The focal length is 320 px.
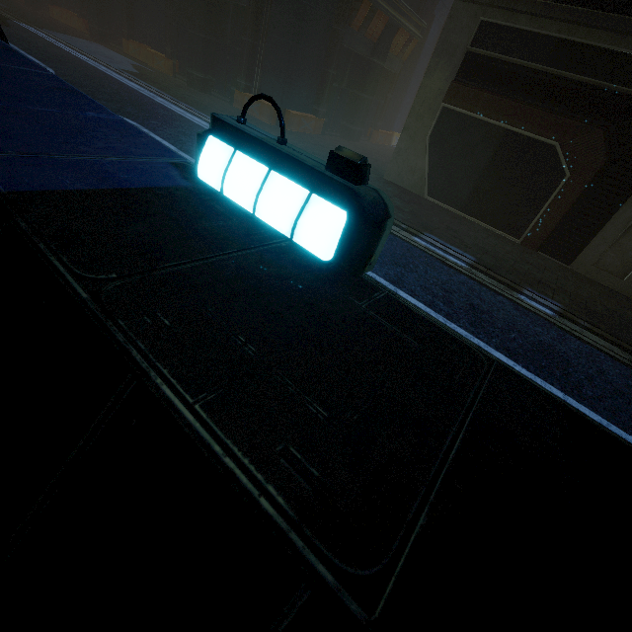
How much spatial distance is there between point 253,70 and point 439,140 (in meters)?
10.9

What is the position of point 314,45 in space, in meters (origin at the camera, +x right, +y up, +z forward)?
(-0.07, 13.33, 15.59)

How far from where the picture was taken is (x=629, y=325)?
8.37m

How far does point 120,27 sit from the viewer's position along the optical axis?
22062 mm

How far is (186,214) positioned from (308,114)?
63.4 ft

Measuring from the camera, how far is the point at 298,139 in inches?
614

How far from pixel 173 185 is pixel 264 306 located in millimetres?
1199

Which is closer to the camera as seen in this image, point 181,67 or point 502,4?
point 502,4

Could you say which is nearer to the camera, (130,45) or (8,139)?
(8,139)

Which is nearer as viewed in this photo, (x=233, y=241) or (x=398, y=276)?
(x=233, y=241)

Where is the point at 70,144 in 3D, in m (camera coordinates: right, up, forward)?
(-1.50, 1.05, 1.93)

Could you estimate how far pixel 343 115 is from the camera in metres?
20.0

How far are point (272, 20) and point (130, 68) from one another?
8663mm

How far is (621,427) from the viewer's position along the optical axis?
15.7 ft

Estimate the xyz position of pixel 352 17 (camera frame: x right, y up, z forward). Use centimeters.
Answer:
(176, 1462, 1547)

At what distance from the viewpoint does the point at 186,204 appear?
5.73 ft

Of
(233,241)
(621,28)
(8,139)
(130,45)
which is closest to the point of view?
(233,241)

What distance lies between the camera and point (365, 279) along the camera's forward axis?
1673 mm

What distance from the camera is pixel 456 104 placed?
1177 cm

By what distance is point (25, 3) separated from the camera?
27484mm

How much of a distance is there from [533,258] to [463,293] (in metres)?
6.03

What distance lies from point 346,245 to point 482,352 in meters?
0.80

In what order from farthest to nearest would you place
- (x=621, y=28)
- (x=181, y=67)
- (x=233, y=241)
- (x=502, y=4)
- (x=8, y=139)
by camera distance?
(x=181, y=67)
(x=502, y=4)
(x=621, y=28)
(x=8, y=139)
(x=233, y=241)
